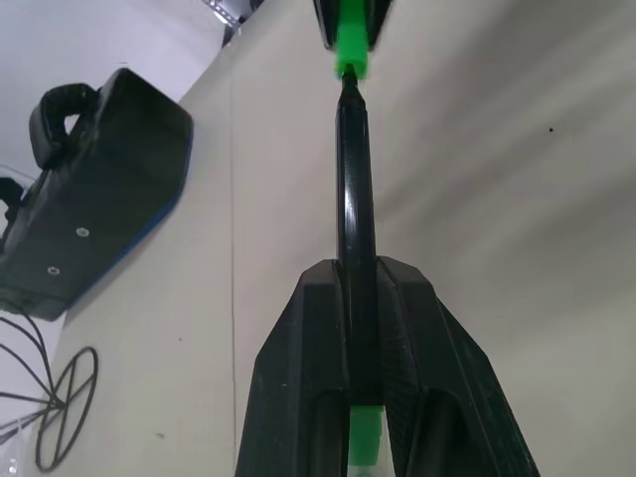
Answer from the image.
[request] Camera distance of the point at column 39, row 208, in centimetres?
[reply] Approx. 45.7 cm.
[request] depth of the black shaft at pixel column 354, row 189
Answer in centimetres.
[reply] Approx. 10.2 cm.
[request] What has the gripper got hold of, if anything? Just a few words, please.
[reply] a glossy black shaft
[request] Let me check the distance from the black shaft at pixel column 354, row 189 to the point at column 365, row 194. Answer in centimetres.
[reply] Approx. 0.3 cm.
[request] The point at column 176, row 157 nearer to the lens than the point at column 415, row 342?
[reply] No.
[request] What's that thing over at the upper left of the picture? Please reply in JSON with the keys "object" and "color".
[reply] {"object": "boxy case with a handle", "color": "black"}
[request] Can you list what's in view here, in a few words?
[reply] black gripper jaws, black shaft, bright green parts, black case with handle, dark wire shape, pale surface
